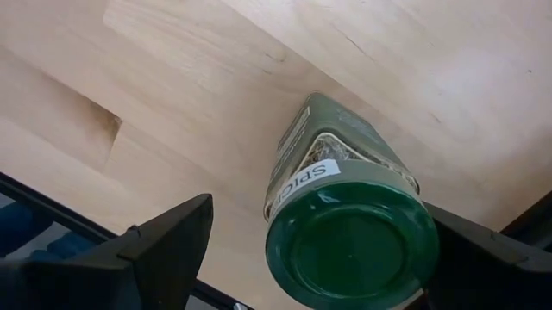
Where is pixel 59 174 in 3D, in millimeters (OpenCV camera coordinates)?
(-158, 12, 201)

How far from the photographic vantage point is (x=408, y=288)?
78 millimetres

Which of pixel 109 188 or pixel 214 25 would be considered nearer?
pixel 214 25

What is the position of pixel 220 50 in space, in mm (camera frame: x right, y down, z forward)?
(-33, -61, 158)

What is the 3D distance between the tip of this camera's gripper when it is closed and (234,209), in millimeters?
99

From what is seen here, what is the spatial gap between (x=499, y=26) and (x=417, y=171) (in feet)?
0.282

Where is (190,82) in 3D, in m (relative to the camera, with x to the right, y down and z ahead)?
(-0.052, -0.045, 0.167)

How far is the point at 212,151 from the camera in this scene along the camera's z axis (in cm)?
18.2

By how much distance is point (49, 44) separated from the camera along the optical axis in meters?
0.166

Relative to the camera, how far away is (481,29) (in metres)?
0.142

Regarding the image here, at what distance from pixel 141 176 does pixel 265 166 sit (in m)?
0.088

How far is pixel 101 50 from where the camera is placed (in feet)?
0.540

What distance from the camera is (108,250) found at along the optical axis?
0.206 ft

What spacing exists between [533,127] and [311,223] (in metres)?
0.163

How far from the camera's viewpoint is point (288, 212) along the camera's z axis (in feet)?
0.236

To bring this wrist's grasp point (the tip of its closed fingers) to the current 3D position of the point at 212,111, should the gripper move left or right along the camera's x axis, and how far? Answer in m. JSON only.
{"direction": "left", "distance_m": 0.051}

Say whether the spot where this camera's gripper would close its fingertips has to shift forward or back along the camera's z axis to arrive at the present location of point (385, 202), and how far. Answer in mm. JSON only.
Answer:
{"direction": "back", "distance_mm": 40}

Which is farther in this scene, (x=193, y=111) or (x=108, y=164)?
(x=108, y=164)

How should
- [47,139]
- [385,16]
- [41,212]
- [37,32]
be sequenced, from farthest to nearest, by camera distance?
[41,212]
[47,139]
[37,32]
[385,16]

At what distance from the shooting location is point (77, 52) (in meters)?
0.166

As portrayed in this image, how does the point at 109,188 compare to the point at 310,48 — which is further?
the point at 109,188

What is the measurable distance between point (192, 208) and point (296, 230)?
0.117 feet

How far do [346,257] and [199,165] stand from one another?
13.4 cm

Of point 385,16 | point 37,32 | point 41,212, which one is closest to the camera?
point 385,16

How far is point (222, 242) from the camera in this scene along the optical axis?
0.686 feet

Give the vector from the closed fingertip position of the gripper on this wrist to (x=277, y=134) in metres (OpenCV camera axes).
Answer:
(-0.011, -0.033, 0.064)

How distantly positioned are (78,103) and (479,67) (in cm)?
23.9
